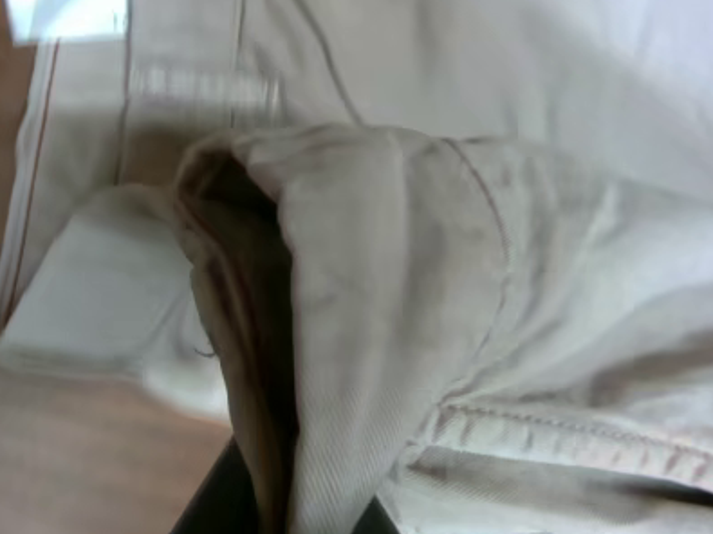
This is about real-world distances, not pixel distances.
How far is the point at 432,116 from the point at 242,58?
90 mm

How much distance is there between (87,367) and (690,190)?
0.33m

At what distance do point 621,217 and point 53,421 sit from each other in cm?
27.7

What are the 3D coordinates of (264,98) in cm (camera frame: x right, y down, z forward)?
(-3.7, -6.8, 23.0)

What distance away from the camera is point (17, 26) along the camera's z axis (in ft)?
0.61

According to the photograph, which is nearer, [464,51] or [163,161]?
[163,161]

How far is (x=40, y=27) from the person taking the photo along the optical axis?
18.9 centimetres

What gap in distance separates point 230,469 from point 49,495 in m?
0.19

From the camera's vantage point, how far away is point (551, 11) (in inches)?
11.32

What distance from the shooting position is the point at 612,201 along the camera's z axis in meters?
0.31

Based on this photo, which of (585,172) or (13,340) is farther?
(585,172)

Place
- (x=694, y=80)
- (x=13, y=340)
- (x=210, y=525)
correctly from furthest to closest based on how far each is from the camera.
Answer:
(x=694, y=80) > (x=13, y=340) > (x=210, y=525)

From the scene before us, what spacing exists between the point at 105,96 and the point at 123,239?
53mm

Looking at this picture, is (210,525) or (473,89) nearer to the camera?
(210,525)

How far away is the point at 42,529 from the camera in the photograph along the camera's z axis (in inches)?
8.89

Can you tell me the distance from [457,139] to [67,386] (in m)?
0.20

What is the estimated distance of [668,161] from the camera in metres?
0.34

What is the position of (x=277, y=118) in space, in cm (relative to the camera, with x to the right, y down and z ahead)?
(-3.2, -6.0, 23.4)

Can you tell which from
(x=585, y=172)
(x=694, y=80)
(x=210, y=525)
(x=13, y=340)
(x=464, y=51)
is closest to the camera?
(x=210, y=525)

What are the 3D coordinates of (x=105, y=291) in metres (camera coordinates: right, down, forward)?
(-0.096, 0.009, 0.214)

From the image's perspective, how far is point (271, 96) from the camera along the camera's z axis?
9.11 inches

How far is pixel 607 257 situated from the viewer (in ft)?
0.96

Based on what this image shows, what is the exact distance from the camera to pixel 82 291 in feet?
0.69
